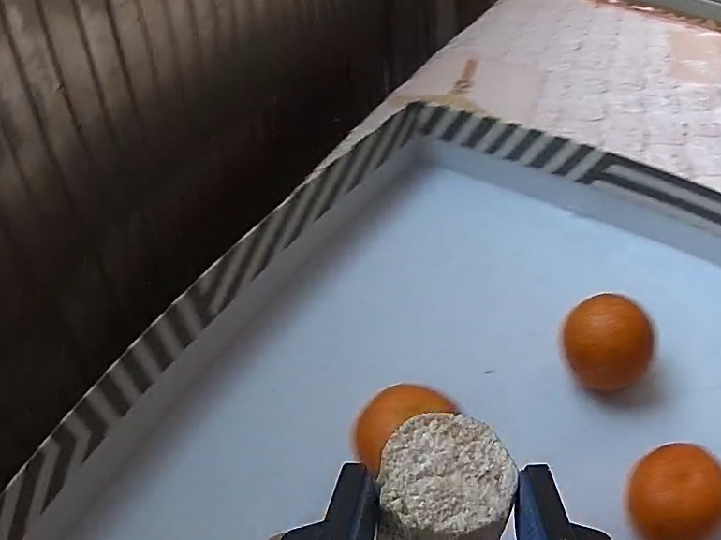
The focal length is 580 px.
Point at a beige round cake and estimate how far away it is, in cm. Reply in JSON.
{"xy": [448, 489], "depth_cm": 11.3}
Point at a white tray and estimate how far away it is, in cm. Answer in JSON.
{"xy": [507, 223], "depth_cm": 25.3}
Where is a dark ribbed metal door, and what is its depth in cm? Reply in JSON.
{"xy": [29, 129], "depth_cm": 21.3}
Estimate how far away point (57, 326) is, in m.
0.27
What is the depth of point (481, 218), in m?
0.25
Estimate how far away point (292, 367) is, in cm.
20.0
